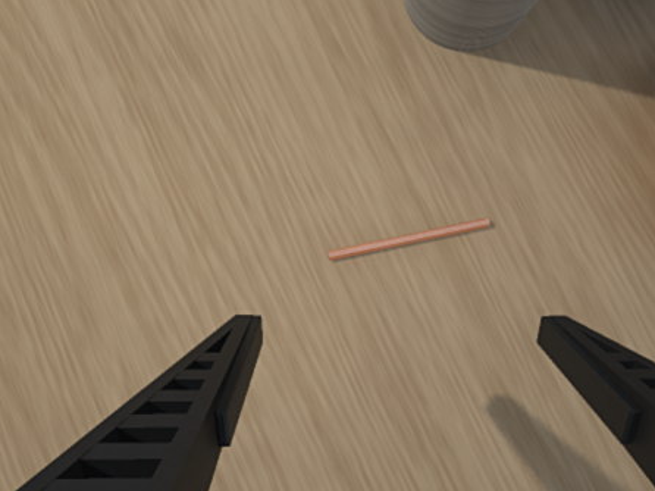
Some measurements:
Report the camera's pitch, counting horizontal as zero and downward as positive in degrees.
79
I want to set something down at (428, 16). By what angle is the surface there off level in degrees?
83
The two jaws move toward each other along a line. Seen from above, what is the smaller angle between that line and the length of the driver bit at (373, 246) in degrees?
12
